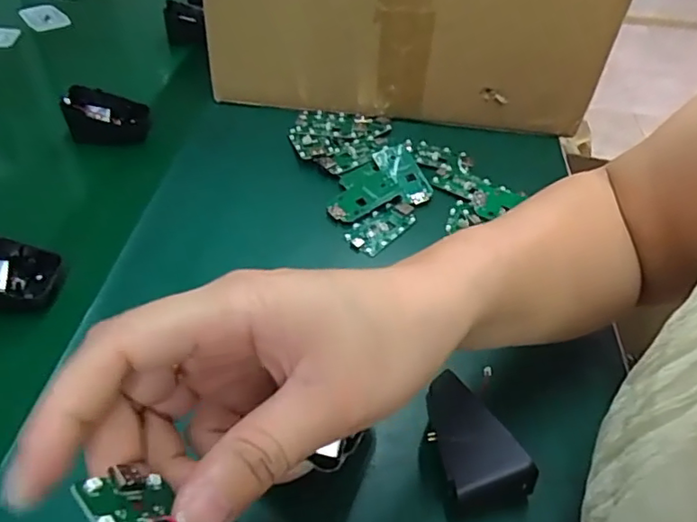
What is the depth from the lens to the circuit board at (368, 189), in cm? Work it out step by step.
Edges: (328, 214), (391, 178)
Physical size across the view ≈ 5.9 cm
Size in the image = √((391 - 328)² + (214 - 178)²) = 73 px
Focal length ≈ 570 px
Distance = focal length × physical size / size in the image = 570 × 5.9 / 73 = 46.1 cm
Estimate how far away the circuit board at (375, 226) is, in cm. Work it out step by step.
Edges: (354, 249), (410, 205)
Physical size across the view ≈ 5.5 cm
Size in the image = √((410 - 354)² + (249 - 205)²) = 71 px
Distance = focal length × physical size / size in the image = 570 × 5.5 / 71 = 44.2 cm
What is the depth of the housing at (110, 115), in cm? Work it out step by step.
Edges: (60, 109), (150, 126)
Physical size across the view ≈ 8.3 cm
Size in the image = √((150 - 60)² + (126 - 109)²) = 92 px
Distance = focal length × physical size / size in the image = 570 × 8.3 / 92 = 51.4 cm
